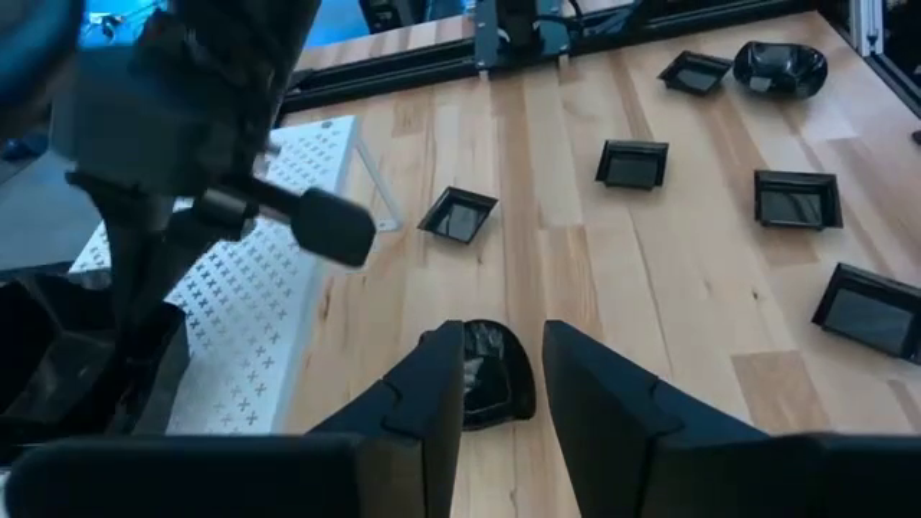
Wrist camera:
The lateral correction needed for the glossy black square mini plate seen at (458, 213) is to the left.
Only counting the approach direction, the glossy black square mini plate seen at (458, 213) is forward of the fingertip plane by 38.0 cm.
